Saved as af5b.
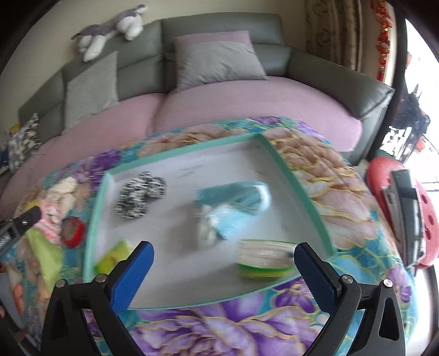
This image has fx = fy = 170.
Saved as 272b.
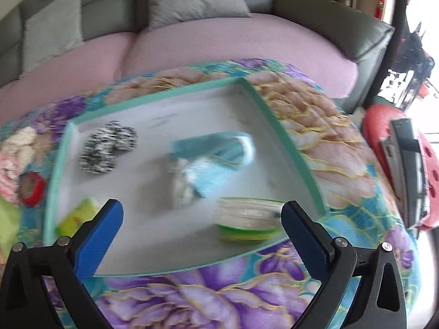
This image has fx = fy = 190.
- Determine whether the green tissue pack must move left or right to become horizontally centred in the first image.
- right
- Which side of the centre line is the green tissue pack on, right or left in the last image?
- left
